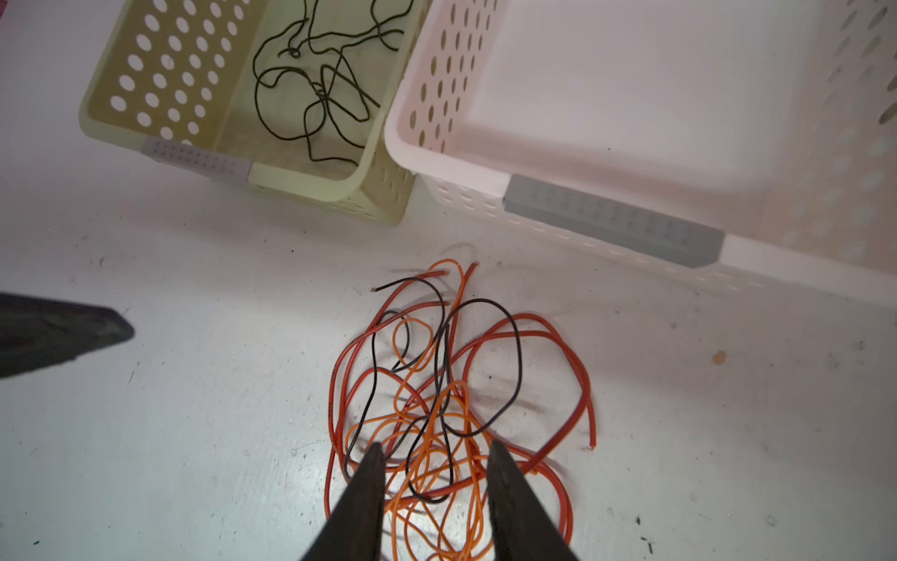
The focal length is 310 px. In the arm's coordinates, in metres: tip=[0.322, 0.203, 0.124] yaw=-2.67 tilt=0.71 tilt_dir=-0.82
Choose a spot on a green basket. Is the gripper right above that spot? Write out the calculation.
Green basket: pixel (145, 122)
Going straight down, the gripper lands at: (467, 401)
Error right in the image ≈ -0.223 m
Error up in the image ≈ 0.186 m
Image right, in the arm's axes = (cos(yaw), sin(yaw)) = (cos(-2.67), sin(-2.67)) = (-0.891, -0.454)
Image up, in the arm's axes = (-sin(yaw), cos(yaw)) = (0.454, -0.891)
Move = error right * image right + error up * image up = -0.223 * (-0.891, -0.454) + 0.186 * (0.454, -0.891) = (0.283, -0.064) m
Target = tip + move = (0.322, 0.203) + (0.283, -0.064) = (0.605, 0.139) m
Distance to move = sqrt(0.283^2 + (-0.064)^2) = 0.290 m
Lined up (within 0.02 m)? 0.290 >= 0.02, so no
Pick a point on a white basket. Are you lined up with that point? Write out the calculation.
White basket: pixel (611, 216)
Going straight down, the gripper lands at: (467, 401)
Error right in the image ≈ 0.068 m
Error up in the image ≈ 0.076 m
Image right, in the arm's axes = (cos(yaw), sin(yaw)) = (cos(-2.67), sin(-2.67)) = (-0.891, -0.454)
Image up, in the arm's axes = (-sin(yaw), cos(yaw)) = (0.454, -0.891)
Move = error right * image right + error up * image up = 0.068 * (-0.891, -0.454) + 0.076 * (0.454, -0.891) = (-0.026, -0.099) m
Target = tip + move = (0.322, 0.203) + (-0.026, -0.099) = (0.296, 0.104) m
Distance to move = sqrt((-0.026)^2 + (-0.099)^2) = 0.102 m
Lined up (within 0.02 m)? 0.102 >= 0.02, so no
